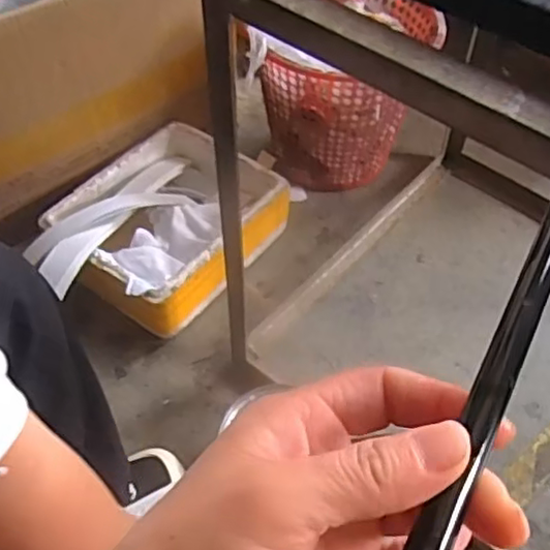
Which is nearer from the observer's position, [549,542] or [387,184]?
[549,542]

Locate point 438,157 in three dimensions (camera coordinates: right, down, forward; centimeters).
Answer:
(27.5, -19.7, 110.9)

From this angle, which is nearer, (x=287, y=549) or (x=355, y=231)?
(x=287, y=549)

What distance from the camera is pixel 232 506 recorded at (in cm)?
17.0

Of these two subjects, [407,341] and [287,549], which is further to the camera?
[407,341]

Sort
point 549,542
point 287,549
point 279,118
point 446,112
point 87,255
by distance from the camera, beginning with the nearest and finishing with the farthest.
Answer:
point 287,549
point 446,112
point 549,542
point 87,255
point 279,118

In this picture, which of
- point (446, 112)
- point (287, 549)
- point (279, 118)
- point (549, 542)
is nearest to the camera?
point (287, 549)

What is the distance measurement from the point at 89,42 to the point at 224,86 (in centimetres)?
43.7

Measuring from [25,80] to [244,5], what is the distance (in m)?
0.479

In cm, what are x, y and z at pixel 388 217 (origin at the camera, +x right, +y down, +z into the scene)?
(18.0, -9.1, 105.0)

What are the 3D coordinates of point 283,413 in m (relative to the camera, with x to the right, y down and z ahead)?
(0.003, 0.043, 0.205)

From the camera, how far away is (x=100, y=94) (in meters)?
0.957

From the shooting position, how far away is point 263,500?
16.8cm

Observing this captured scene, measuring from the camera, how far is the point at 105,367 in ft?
2.883

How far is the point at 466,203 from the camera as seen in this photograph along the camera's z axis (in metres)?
1.080

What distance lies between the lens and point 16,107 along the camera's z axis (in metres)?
0.865

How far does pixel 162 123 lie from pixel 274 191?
0.749 ft

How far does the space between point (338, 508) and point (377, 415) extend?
0.050m

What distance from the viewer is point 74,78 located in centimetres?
91.1

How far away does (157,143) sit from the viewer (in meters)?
1.057

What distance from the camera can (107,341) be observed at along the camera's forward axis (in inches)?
36.02

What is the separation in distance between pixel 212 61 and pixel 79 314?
1.646ft

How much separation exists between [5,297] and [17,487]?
154 mm
